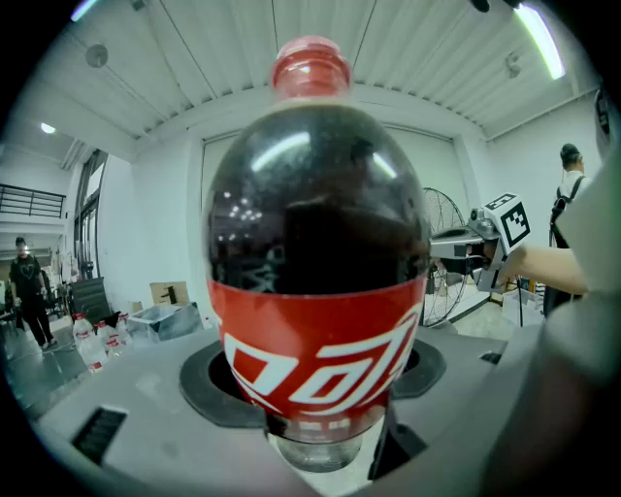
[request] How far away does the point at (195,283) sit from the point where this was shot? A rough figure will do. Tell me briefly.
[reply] The depth is 111 centimeters.
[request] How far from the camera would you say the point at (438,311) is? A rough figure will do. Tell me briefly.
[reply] Somewhere near 125 centimeters.
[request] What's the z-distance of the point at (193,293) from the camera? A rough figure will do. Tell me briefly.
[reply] I'd say 109 centimeters.
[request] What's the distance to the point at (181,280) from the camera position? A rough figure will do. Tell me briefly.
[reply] It's 108 centimeters away.
